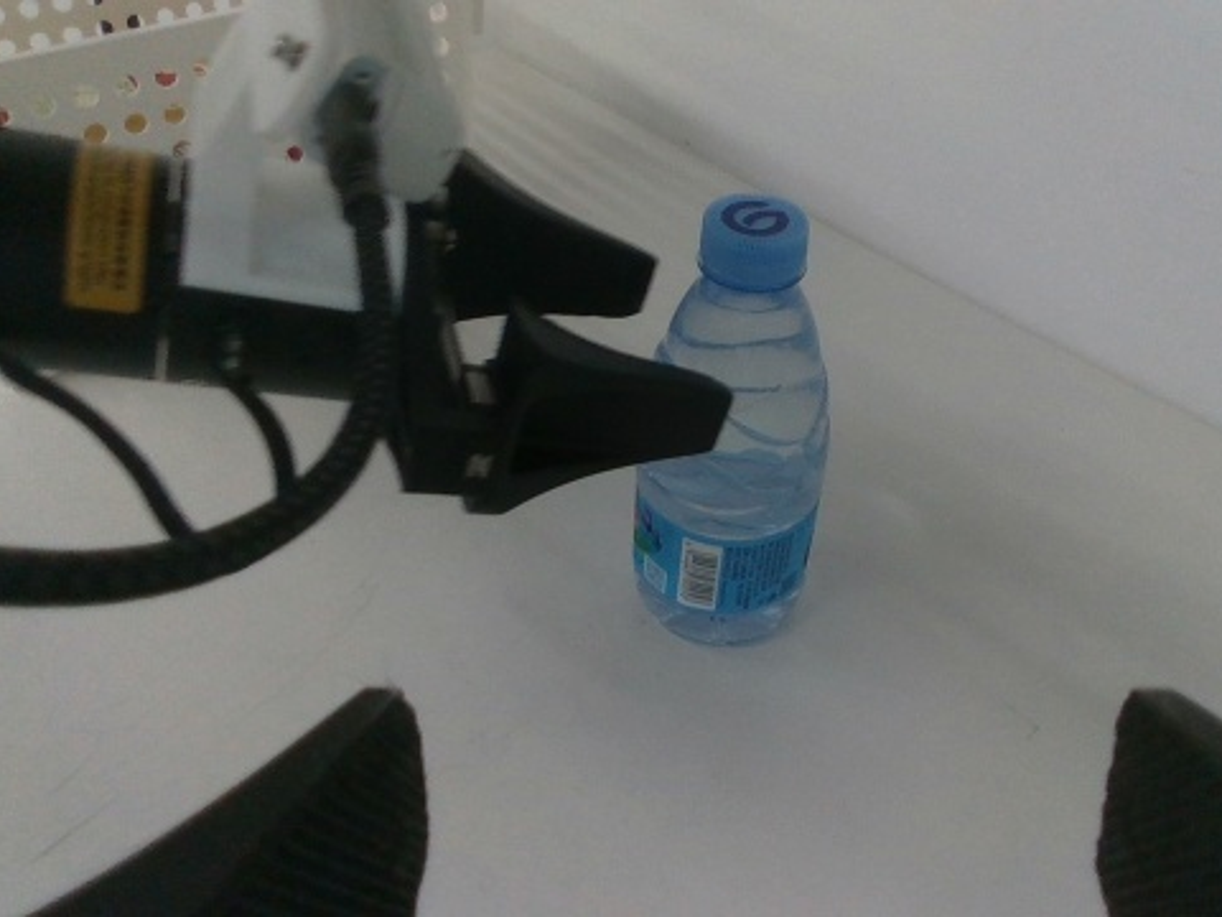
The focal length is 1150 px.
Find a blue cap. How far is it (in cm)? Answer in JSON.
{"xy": [752, 238], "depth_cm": 32.5}
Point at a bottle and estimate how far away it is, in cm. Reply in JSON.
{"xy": [729, 497], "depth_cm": 36.6}
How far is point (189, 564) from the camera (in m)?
0.19
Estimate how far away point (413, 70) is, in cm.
25.6
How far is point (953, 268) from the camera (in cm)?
61.4
